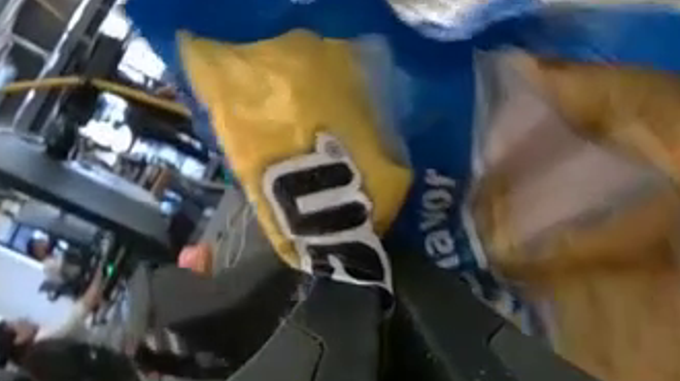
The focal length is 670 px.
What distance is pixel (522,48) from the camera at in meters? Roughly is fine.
0.12

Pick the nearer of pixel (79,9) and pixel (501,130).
pixel (501,130)

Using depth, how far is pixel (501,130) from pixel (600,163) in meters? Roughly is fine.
0.02

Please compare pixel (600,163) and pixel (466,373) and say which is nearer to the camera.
pixel (466,373)

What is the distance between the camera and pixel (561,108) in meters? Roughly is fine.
0.12

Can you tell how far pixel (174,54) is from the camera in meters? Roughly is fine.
0.10

